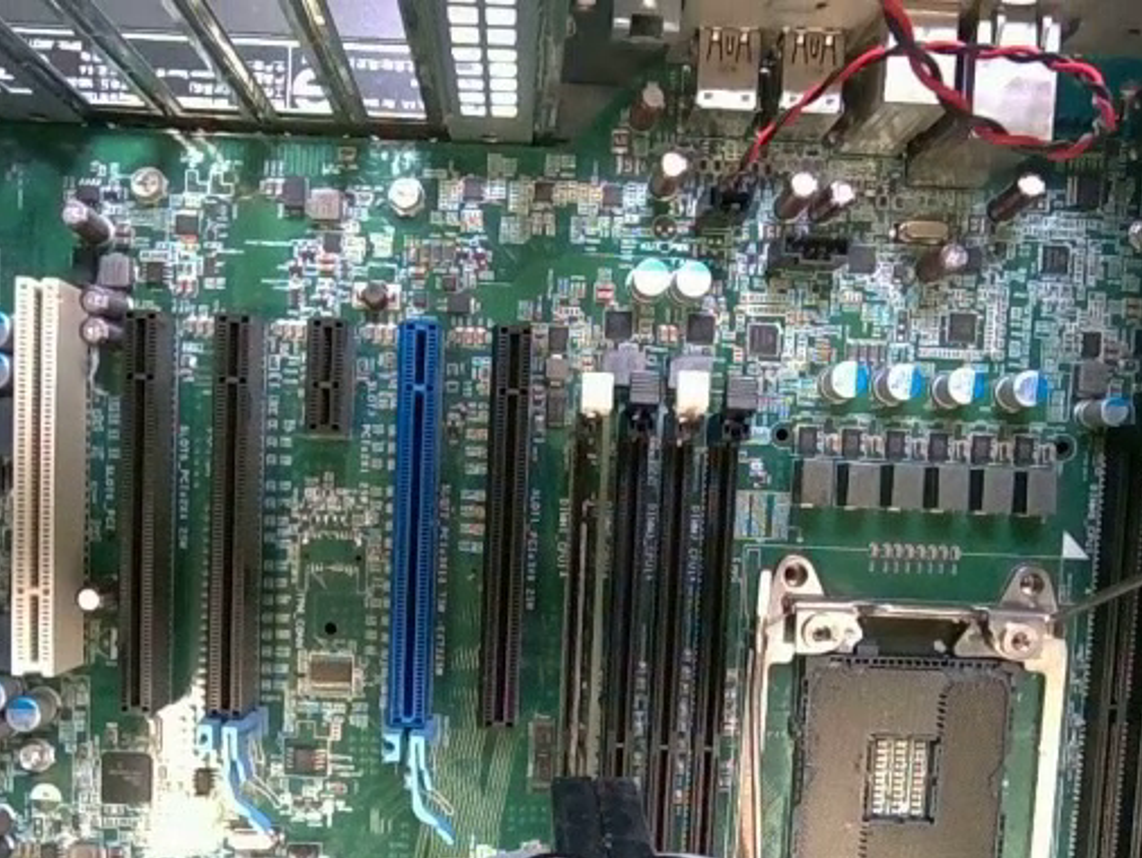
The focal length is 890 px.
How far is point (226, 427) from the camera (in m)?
0.193
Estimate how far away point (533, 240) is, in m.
0.200
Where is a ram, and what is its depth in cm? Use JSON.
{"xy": [594, 565], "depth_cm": 20.2}
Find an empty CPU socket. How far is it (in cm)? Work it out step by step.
Location: (908, 768)
Edges: (798, 764), (1000, 781)
Size in the image = sqrt((1000 - 798)^2 + (781 - 764)^2) = 203 px
Real size ≈ 4.9 cm
Distance from the camera = focal length * real size / size in the image = 890 * 4.9 / 203 = 21.5 cm
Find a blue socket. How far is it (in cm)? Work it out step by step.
Location: (411, 520)
Edges: (408, 730), (422, 319)
Size in the image = sqrt((422 - 408)^2 + (730 - 319)^2) = 411 px
Real size ≈ 8.9 cm
Distance from the camera = focal length * real size / size in the image = 890 * 8.9 / 411 = 19.3 cm
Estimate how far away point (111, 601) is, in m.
0.196
